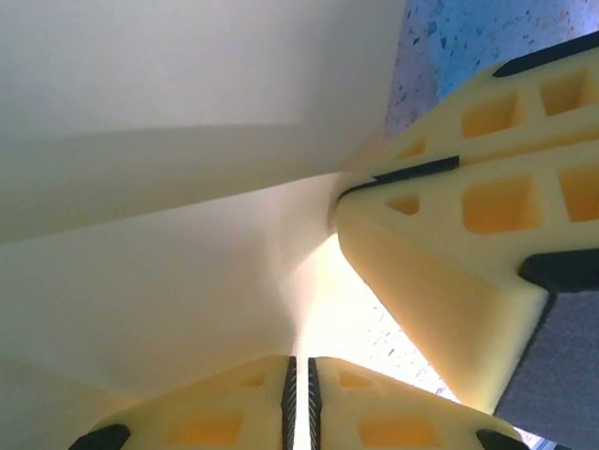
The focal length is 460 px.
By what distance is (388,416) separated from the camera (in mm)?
71

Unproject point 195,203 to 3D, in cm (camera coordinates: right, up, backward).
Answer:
(-1.7, 0.4, -7.6)

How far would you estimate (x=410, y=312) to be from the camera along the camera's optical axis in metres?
0.078

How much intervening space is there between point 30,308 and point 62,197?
0.017 metres

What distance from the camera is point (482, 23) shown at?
0.107 metres

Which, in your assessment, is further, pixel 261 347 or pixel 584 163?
pixel 261 347

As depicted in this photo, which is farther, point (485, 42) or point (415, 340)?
point (485, 42)

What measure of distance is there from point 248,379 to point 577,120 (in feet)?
0.216

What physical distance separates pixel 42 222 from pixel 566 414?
8.0 cm

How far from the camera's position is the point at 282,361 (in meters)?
0.086

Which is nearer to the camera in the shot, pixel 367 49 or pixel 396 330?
pixel 367 49

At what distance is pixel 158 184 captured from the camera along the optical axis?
0.071 m

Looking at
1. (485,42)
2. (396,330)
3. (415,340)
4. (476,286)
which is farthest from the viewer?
(396,330)

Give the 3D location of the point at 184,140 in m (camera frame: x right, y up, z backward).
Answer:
(-0.018, 0.013, -0.071)

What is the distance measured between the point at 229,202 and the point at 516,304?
0.047 meters

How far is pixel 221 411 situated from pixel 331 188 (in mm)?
46

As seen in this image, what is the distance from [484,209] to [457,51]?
0.051 meters

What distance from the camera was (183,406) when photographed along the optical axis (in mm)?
71

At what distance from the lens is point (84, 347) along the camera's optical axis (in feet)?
0.239

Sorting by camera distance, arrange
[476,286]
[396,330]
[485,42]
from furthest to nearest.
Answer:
1. [396,330]
2. [485,42]
3. [476,286]

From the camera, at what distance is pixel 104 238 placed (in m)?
0.069

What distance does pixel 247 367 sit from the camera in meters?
0.083

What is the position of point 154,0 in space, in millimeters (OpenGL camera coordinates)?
(-20, 30, -61)
